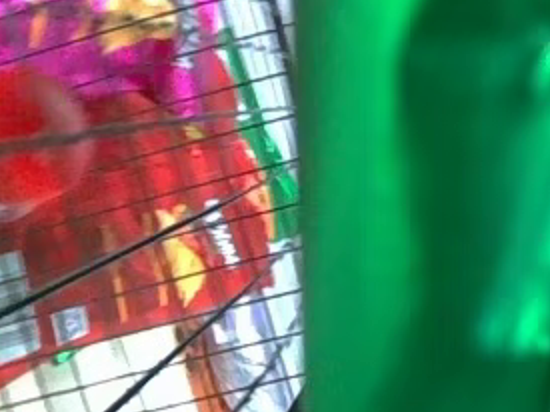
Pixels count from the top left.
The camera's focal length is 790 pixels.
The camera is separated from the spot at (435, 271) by 5.8 cm.
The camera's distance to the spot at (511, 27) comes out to 5.6 cm.
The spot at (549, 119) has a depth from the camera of 5.6 cm.
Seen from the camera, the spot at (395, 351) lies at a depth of 5.9 cm.
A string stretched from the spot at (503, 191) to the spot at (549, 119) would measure 0.6 cm.
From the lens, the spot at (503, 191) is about 5.7 cm away.
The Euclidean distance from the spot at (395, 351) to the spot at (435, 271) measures 0.7 cm.
